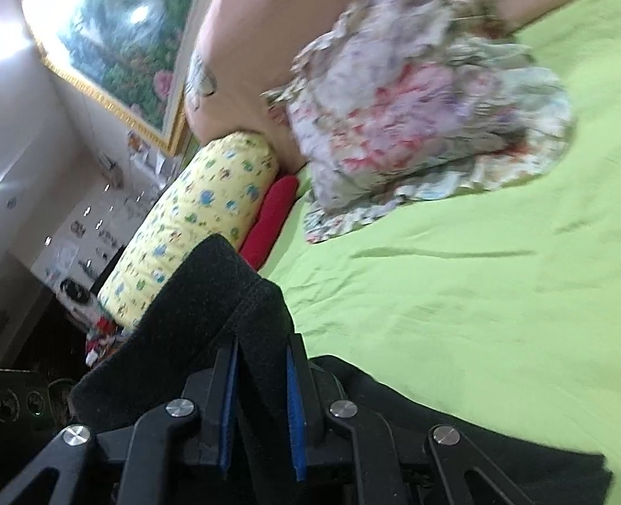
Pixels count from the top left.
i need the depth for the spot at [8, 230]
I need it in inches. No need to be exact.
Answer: about 84 inches
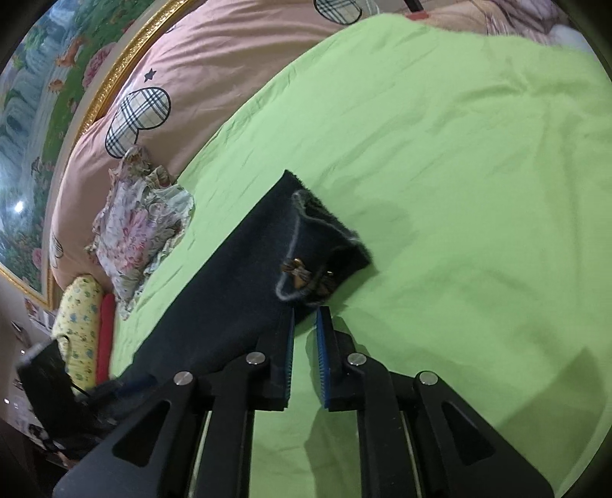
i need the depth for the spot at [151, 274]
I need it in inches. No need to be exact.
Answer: about 19 inches
